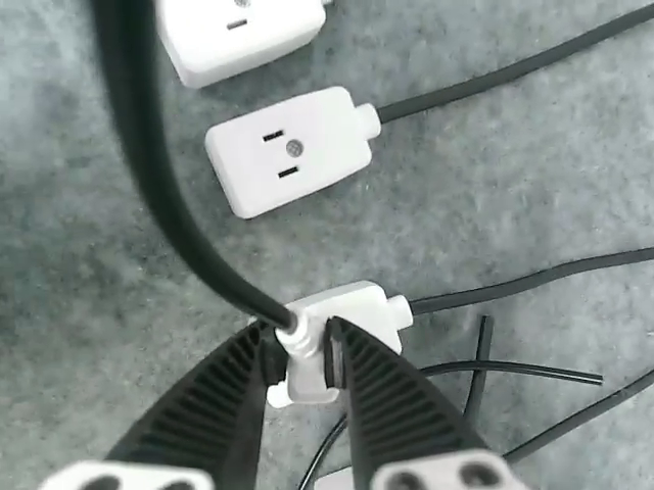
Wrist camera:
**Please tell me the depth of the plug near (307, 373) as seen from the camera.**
~12.3 centimetres

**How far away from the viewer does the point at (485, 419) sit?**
~19.4 centimetres

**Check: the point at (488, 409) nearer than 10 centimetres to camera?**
No

